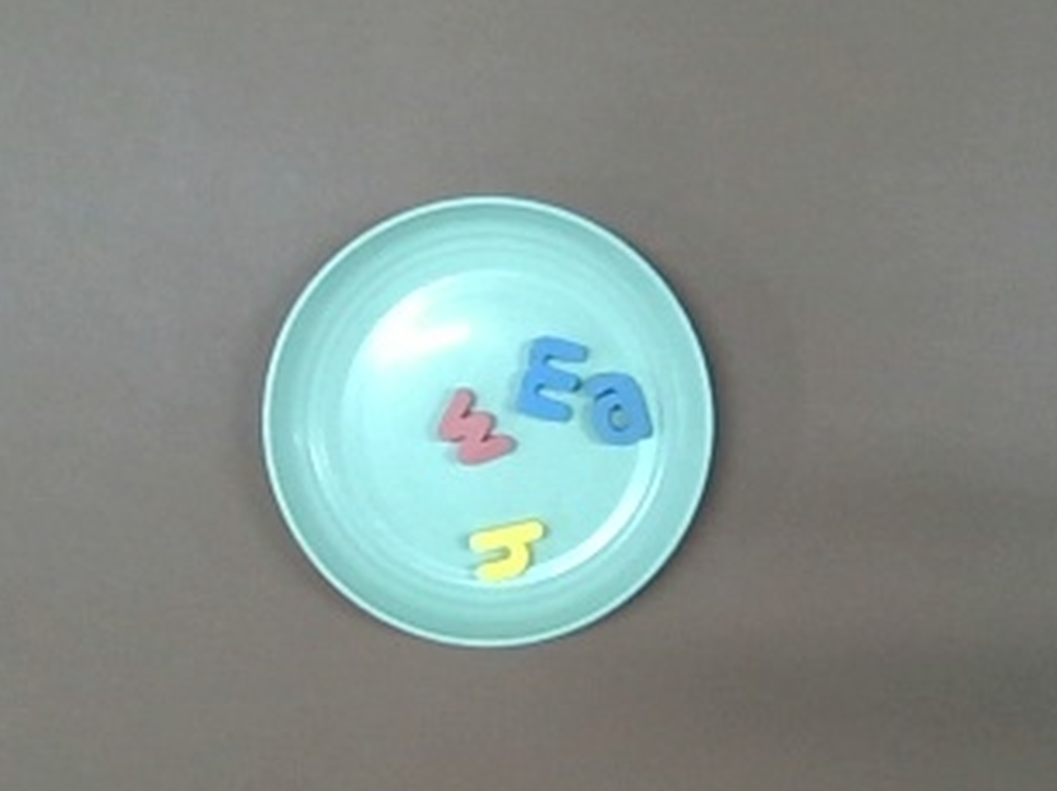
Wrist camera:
**Question:** Tell me how wide the green plate is. Answer in mm.
**Answer:** 201 mm

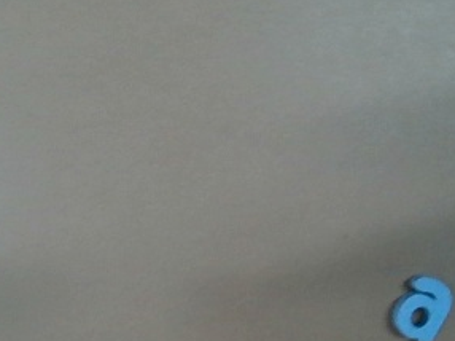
**Question:** Tell me how wide the small blue foam letter at (420, 313) is. Answer in mm.
**Answer:** 25 mm

